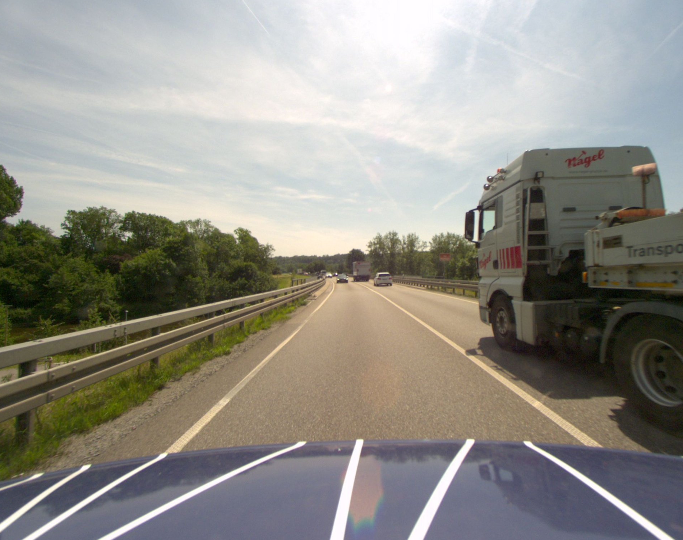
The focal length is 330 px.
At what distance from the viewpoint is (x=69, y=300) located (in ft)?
227

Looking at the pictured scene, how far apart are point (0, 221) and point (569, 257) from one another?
344ft

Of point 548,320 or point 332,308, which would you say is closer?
point 548,320

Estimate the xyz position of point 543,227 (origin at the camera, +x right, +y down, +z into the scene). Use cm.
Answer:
(289, -60, 451)

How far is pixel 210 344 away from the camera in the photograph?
726 centimetres

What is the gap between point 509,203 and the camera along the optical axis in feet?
19.4

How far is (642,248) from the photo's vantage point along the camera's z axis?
3.80 metres

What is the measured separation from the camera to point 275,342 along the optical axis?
8.34m

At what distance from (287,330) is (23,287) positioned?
86086 mm

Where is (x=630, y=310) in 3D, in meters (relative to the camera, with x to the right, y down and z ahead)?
(3.49, 0.48, 3.73)

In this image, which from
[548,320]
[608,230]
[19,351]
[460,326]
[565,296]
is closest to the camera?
[608,230]

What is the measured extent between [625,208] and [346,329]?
7.32m

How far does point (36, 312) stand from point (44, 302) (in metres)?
2.27

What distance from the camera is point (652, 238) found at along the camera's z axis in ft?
12.3

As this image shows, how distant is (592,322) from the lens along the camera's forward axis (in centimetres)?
384

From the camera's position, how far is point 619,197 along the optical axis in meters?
3.78

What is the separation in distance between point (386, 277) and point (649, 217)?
31340 millimetres

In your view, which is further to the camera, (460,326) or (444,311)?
(444,311)

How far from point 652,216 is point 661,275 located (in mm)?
738

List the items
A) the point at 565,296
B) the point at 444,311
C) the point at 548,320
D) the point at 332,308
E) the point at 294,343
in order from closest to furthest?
the point at 565,296
the point at 548,320
the point at 294,343
the point at 444,311
the point at 332,308

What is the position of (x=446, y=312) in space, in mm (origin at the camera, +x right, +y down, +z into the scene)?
(4130, 1660, 12525)

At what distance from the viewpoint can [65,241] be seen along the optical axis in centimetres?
8298

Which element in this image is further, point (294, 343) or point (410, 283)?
point (410, 283)
